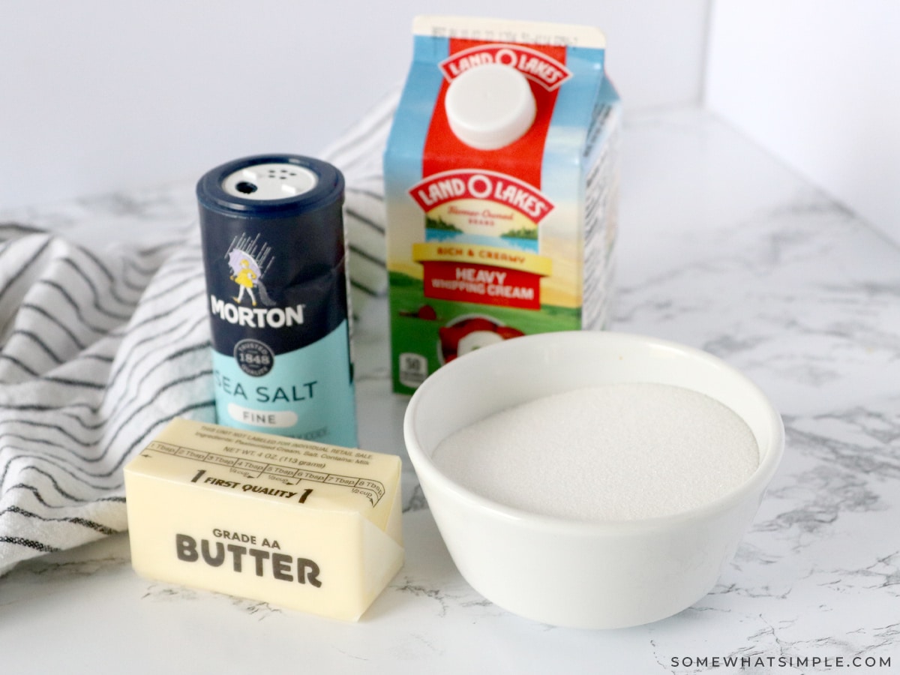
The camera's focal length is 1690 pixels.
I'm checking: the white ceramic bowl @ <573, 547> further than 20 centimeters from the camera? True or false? True.
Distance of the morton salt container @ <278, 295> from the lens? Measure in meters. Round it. 0.56 meters.
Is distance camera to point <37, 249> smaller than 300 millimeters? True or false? False.
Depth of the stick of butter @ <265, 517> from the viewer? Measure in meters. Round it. 0.53 meters.
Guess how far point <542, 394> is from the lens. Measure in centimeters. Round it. 58 centimeters.
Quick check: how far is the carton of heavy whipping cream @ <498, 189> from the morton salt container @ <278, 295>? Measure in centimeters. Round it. 9 centimeters.
